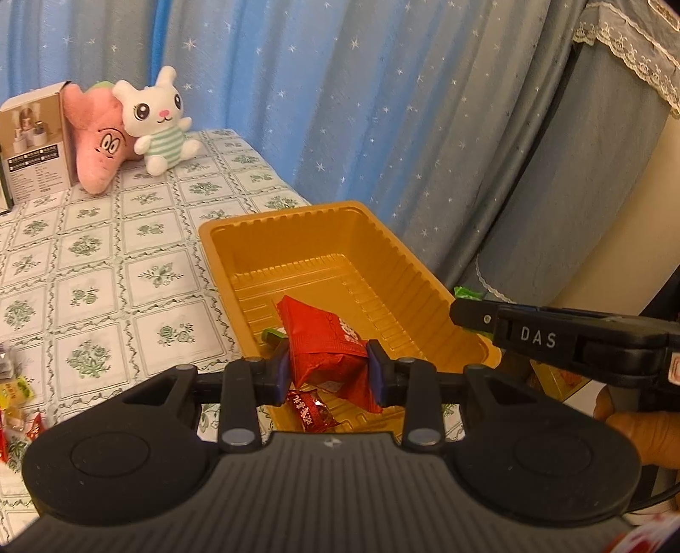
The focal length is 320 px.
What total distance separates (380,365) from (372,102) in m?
0.844

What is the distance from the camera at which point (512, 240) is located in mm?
998

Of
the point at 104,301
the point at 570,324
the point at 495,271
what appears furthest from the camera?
the point at 495,271

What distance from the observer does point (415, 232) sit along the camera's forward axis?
1190 millimetres

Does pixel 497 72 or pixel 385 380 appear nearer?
pixel 385 380

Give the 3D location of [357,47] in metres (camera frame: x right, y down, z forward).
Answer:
(0.064, -0.560, 0.660)

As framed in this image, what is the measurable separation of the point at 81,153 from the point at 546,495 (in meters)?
0.632

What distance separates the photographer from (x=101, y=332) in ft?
0.857

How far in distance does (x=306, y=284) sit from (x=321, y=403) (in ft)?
0.524

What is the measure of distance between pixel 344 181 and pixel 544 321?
34.56 inches

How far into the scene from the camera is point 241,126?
757mm

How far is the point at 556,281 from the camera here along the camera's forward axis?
0.974m

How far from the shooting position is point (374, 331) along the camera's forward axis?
350 mm

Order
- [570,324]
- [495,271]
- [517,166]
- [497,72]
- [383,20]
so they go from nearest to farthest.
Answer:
[570,324]
[383,20]
[497,72]
[517,166]
[495,271]

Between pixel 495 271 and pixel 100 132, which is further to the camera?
pixel 495 271

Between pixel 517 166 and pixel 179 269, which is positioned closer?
pixel 179 269

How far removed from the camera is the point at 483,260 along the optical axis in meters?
1.171

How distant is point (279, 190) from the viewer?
511 millimetres

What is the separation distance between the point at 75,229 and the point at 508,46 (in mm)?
1174

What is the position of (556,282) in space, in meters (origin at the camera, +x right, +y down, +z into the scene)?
(0.847, 0.051, 0.977)

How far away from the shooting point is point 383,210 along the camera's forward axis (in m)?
1.163

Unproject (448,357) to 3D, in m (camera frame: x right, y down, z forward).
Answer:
(0.123, 0.092, 0.310)

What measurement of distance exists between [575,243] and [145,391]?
1195mm
